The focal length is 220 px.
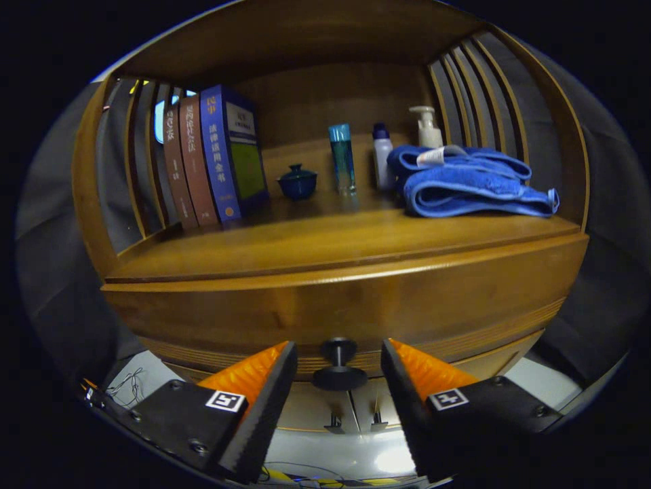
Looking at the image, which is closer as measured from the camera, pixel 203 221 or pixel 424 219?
pixel 424 219

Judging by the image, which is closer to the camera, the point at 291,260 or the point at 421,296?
the point at 421,296

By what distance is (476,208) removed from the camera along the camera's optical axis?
0.173m

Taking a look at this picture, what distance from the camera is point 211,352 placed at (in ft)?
0.517

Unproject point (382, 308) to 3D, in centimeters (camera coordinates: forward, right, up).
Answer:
(12.8, 3.5, -4.5)

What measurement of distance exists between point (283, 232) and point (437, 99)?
19.10 inches

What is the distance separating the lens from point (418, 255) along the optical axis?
128 millimetres

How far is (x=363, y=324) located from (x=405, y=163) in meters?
0.177

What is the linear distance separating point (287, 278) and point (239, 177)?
0.879ft

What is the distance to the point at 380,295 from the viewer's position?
12.4 cm

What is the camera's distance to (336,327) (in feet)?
0.445

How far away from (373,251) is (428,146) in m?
0.325

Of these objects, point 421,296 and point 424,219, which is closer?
point 421,296

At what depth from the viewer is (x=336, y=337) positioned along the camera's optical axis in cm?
13.9

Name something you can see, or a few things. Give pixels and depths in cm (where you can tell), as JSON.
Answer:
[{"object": "small dark-blue lidded pot", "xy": [298, 182], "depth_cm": 34.4}, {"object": "folded blue towel", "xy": [470, 182], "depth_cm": 16.4}, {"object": "brown wooden drawer", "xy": [334, 305], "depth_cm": 12.9}, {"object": "wooden desk", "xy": [307, 238], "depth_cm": 18.4}, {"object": "round black knob", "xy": [338, 370]}]

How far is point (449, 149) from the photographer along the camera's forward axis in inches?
7.12

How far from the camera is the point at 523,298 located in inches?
4.82

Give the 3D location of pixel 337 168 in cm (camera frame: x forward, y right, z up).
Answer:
(36.4, 1.9, 15.2)
